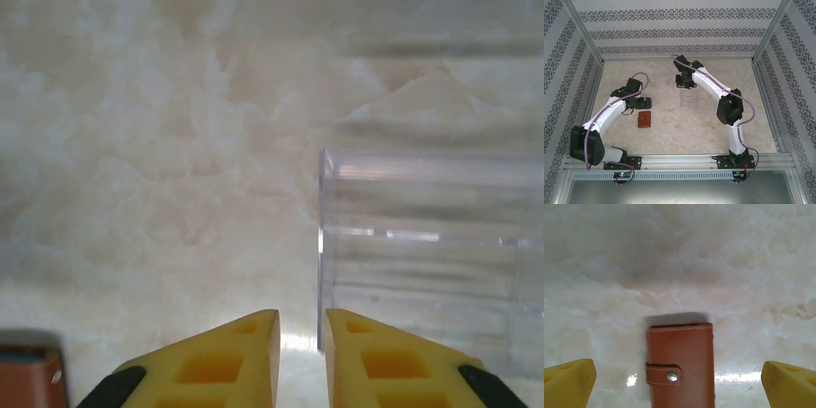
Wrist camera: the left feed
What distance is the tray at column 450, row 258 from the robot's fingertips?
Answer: about 13.9 centimeters
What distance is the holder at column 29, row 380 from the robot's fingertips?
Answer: about 25.7 centimeters
